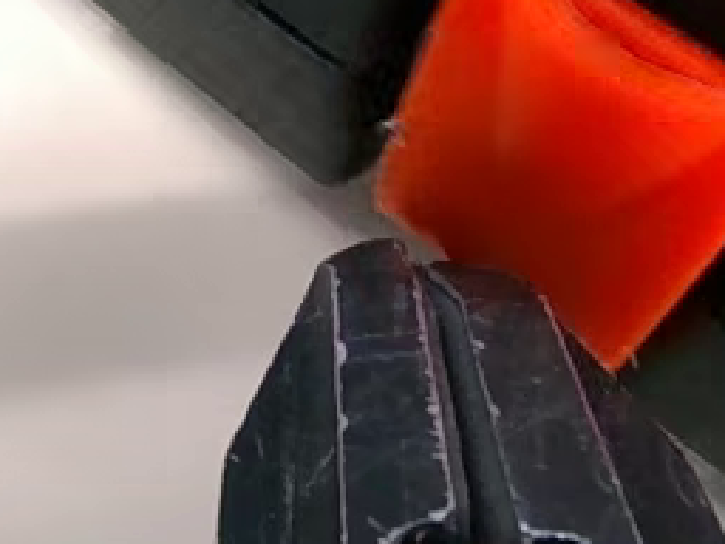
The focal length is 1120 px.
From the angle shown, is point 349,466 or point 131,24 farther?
point 131,24

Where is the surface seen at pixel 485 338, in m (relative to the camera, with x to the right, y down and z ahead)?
(0.008, 0.004, 0.076)

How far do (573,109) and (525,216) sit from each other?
0.01m

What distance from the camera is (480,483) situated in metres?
0.07

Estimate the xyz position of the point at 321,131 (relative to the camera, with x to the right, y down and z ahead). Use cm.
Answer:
(-0.4, -1.5, 11.7)

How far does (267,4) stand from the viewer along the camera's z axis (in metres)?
0.11

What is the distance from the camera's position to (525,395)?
70mm

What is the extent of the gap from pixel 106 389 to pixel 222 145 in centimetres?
3.0

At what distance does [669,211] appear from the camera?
0.08m

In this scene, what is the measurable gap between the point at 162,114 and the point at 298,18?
0.03 m

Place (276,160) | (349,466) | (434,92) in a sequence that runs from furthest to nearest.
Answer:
(276,160)
(434,92)
(349,466)

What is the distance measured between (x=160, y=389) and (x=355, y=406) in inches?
1.77

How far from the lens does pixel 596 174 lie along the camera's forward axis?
3.25 inches

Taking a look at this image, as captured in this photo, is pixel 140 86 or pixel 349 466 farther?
pixel 140 86

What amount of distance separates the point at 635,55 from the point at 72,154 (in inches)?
2.49

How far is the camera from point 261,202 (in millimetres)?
120

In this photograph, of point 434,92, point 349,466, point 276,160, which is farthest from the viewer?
point 276,160

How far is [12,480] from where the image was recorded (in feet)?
0.34

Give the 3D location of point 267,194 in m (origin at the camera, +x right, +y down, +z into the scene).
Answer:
(-0.010, -0.008, 0.120)

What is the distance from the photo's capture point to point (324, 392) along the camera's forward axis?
70 mm

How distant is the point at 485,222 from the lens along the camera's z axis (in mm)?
97

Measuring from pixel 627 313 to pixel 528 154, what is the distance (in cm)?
1.6
